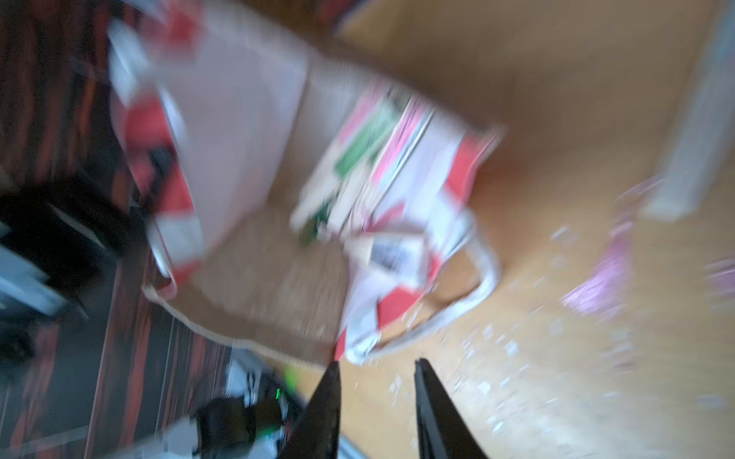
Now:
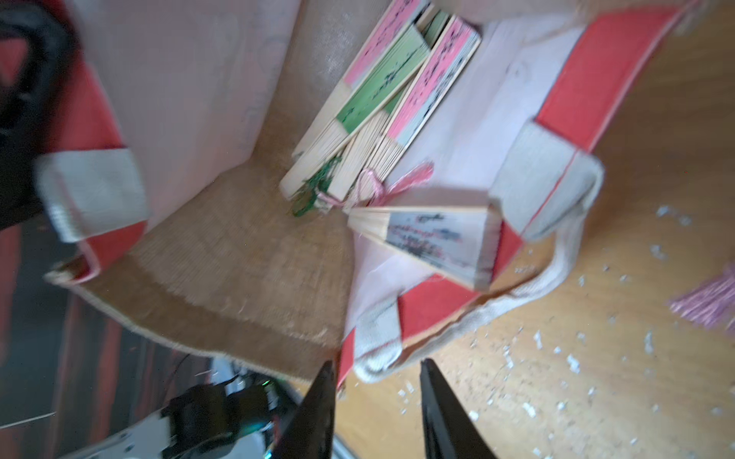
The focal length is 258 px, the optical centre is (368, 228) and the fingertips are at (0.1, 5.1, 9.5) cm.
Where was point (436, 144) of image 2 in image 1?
[405, 188]
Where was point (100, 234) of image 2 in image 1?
[178, 266]
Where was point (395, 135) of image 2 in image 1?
[376, 181]
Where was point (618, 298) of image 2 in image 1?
[536, 296]
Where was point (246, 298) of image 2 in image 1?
[265, 306]
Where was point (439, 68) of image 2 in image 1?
[403, 137]
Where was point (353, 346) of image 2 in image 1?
[347, 340]
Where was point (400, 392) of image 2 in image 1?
[391, 387]
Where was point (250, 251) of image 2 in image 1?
[268, 272]
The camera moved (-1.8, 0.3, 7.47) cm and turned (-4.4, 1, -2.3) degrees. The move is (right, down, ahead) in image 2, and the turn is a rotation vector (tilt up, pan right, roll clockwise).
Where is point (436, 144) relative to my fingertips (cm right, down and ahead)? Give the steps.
Same point in image 1: (405, 188)
Lens distortion: small
Corrected for the turn = (405, 188) rotated by (4.4, -1, 2.3) degrees = (403, 169)
Shift in x = 403 - 436 = -33 px
Pixels from centre = 403 - 368 = 35 px
Depth = (focal length * move right - pixels from centre * move ahead) / shift = (258 * (-1.8) - 35 * 7.47) / (-33) = (-464.4 - 261.45) / (-33) = -725.85 / (-33) = 22.0 cm
Right of the camera ~ 5.9 cm
Down from the camera ~ -6.7 cm
Offset = (right, down, depth) - fingertips = (5.9, -6.7, 22.0) - (0.1, 5.1, 9.5) = (5.8, -11.8, 12.5) cm
Would closing now pinch that exact spot? no
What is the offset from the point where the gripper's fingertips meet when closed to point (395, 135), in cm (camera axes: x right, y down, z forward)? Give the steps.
Same point in image 1: (376, 181)
Lens distortion: small, but non-square pixels can throw off triangulation
Depth ~ 26.0 cm
Right of the camera ~ 2.8 cm
Down from the camera ~ -8.8 cm
Offset = (right, down, depth) - fingertips = (2.8, -8.8, 26.0) - (0.1, 5.1, 9.5) = (2.7, -13.9, 16.5) cm
Would closing now pinch that exact spot? no
